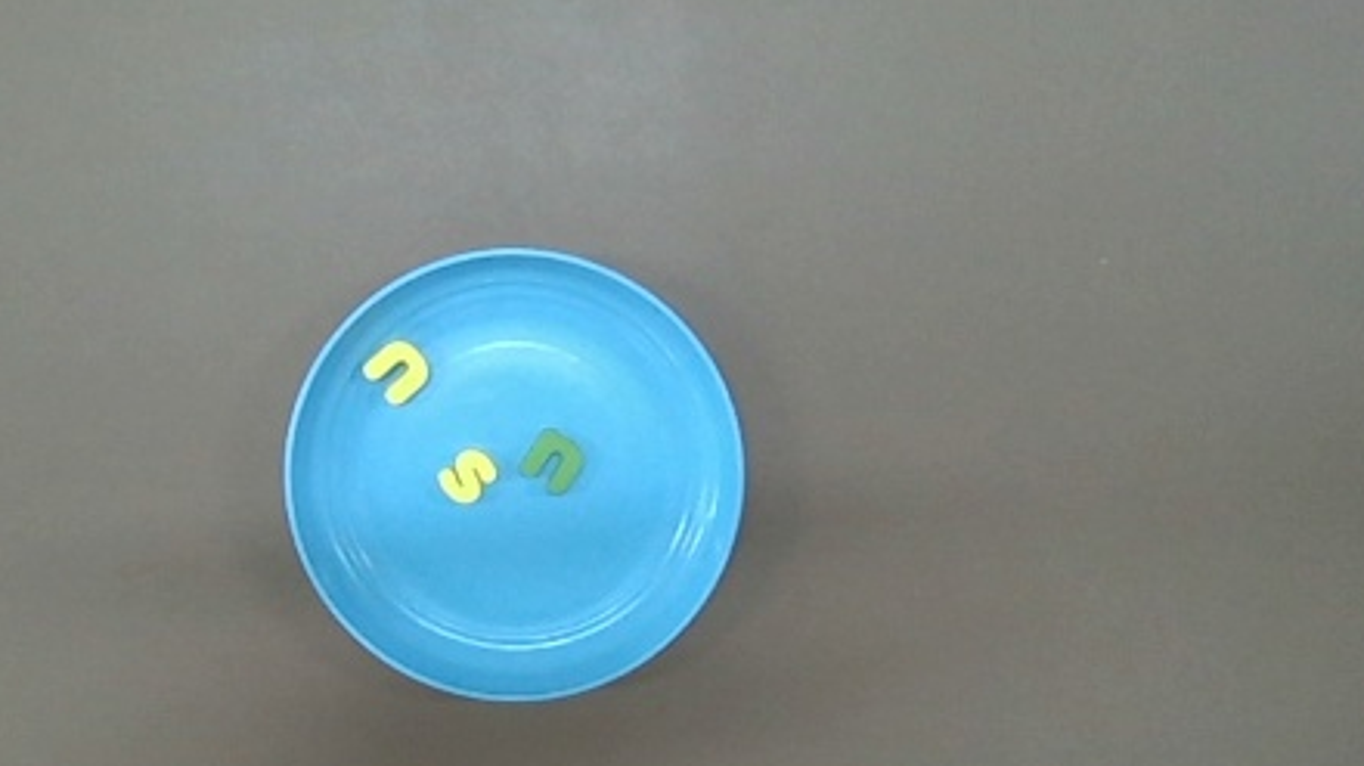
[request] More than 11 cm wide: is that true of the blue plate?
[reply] yes
